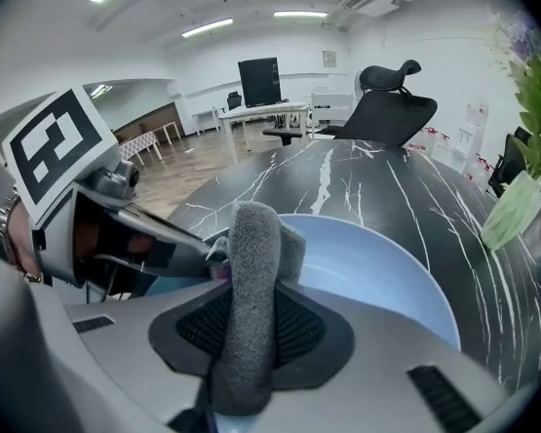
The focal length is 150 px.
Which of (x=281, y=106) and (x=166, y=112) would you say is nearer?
(x=281, y=106)

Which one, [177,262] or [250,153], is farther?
[250,153]

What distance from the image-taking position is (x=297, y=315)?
0.249ft

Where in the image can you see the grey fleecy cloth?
[255,249]

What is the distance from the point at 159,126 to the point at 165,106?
773 millimetres

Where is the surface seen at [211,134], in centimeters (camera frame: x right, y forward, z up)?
(-186.6, 402.4, 262.1)

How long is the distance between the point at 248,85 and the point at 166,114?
15.593 feet

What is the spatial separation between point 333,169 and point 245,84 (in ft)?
5.092

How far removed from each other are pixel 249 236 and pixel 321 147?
0.360 metres

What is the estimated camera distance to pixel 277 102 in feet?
4.317

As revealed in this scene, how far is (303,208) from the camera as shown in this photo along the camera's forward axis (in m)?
0.204

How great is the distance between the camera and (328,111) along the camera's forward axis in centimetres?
110.5

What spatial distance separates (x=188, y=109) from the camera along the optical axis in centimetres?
378.3

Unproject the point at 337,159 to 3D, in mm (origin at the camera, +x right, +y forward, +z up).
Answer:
(154, 307, 127)

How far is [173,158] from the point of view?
2.792 metres

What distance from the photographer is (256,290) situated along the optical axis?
93 millimetres

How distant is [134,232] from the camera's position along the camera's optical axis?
0.229ft

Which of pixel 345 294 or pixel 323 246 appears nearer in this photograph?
pixel 345 294
